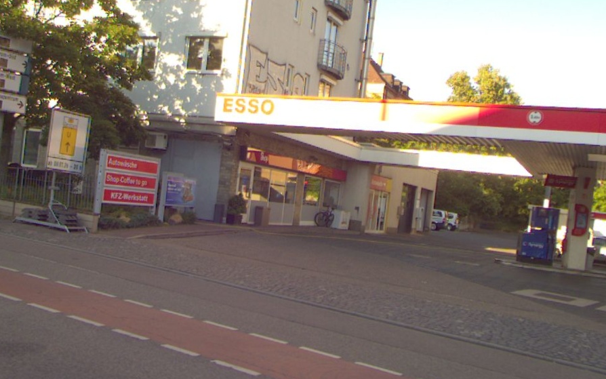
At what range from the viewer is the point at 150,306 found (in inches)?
354

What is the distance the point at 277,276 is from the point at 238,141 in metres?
11.2

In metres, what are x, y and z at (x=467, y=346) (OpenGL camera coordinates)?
(2.31, -2.15, -9.72)

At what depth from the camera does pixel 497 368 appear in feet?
27.5

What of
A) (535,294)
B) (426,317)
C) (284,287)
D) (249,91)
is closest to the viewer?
(426,317)

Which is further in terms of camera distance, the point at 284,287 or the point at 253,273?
the point at 253,273

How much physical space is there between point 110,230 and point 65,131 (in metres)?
2.86

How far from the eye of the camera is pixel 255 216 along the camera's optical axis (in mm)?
25880

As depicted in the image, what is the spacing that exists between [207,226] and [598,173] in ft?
47.3

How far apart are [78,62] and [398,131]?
954 centimetres

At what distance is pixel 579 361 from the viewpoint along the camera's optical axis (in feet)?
31.3

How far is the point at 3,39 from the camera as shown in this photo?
18.3m

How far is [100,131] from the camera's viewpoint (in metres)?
20.1

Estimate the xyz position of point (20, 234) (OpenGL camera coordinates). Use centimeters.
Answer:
(-681, -104, -1555)

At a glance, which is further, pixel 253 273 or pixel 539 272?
pixel 539 272

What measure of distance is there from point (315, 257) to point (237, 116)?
19.5 ft

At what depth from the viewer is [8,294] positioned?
8.20 metres

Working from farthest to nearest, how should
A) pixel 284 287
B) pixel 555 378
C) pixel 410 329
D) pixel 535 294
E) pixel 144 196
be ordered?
1. pixel 144 196
2. pixel 535 294
3. pixel 284 287
4. pixel 410 329
5. pixel 555 378

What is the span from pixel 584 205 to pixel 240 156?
474 inches

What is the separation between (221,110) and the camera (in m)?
22.4

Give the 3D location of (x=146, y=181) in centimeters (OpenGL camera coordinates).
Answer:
(-474, 24, -1981)

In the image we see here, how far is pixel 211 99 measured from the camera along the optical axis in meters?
24.4

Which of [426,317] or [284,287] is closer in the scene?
[426,317]
